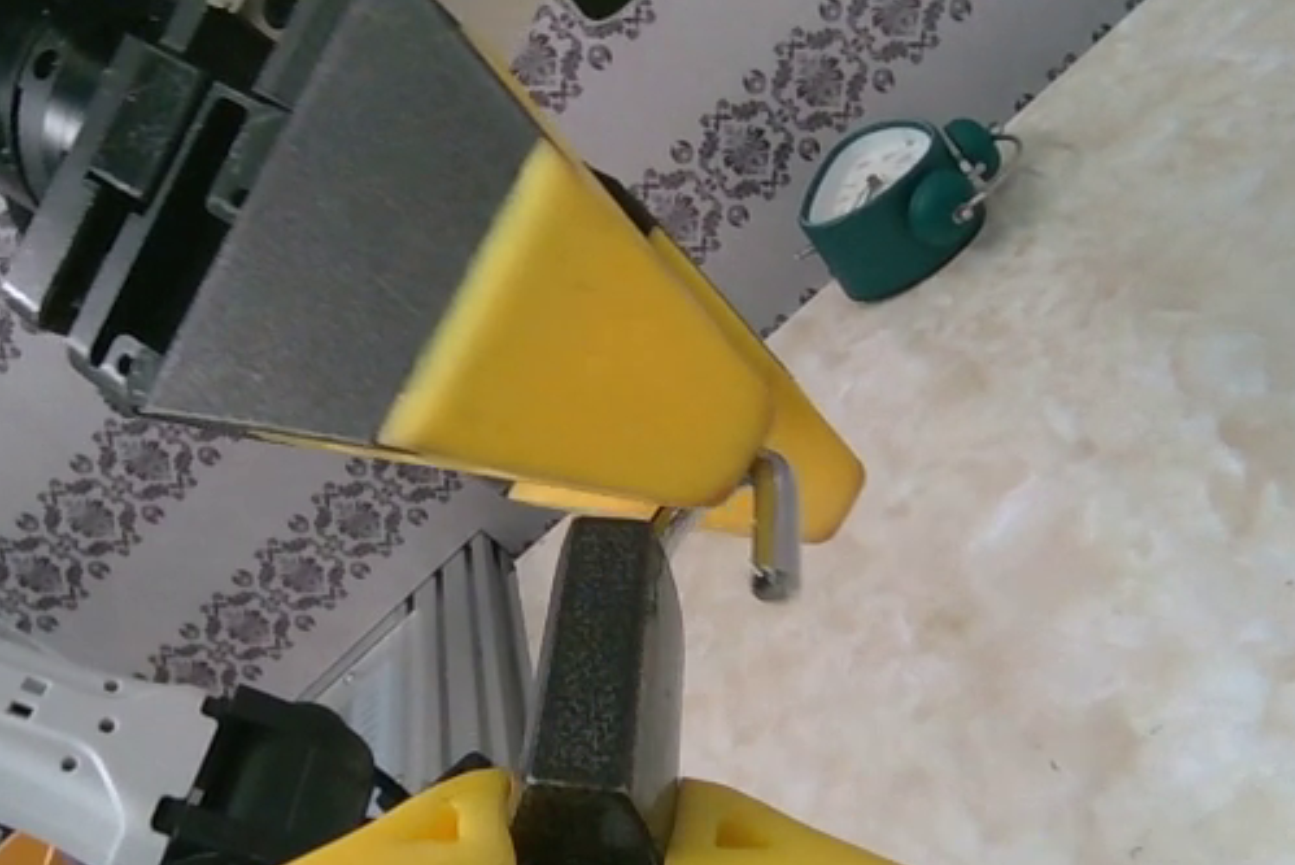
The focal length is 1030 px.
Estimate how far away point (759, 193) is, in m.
0.652
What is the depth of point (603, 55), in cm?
60.5
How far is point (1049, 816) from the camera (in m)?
0.301
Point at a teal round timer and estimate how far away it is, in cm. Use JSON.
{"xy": [899, 196], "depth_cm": 50.3}
